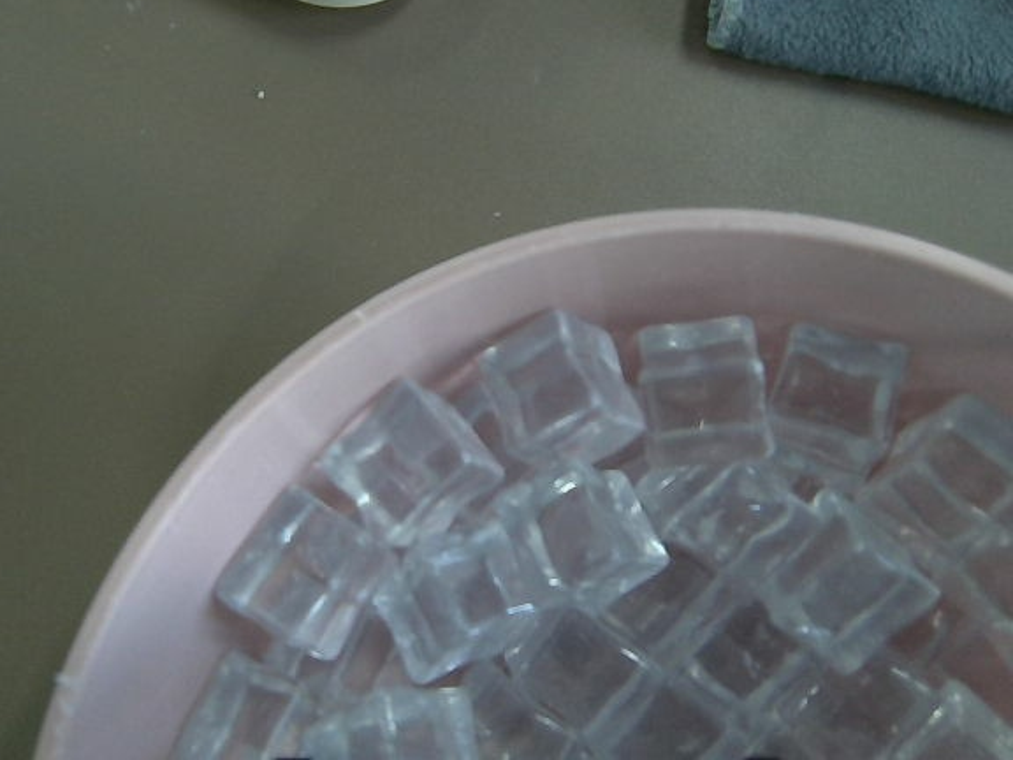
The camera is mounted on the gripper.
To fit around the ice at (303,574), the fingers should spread 28 millimeters.
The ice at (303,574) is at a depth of 169 millimeters.
